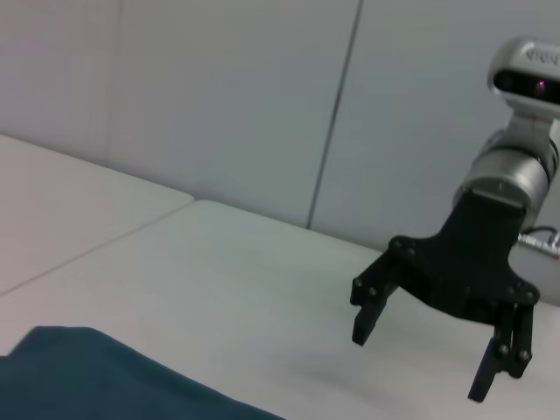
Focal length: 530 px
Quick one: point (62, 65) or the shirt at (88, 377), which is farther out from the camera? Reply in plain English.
I'd go with point (62, 65).

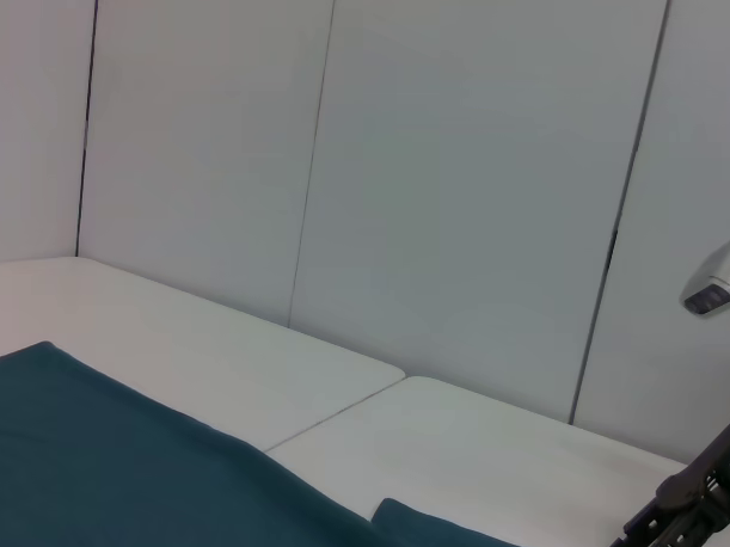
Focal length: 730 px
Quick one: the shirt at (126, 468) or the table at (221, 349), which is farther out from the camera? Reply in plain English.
I'd go with the table.

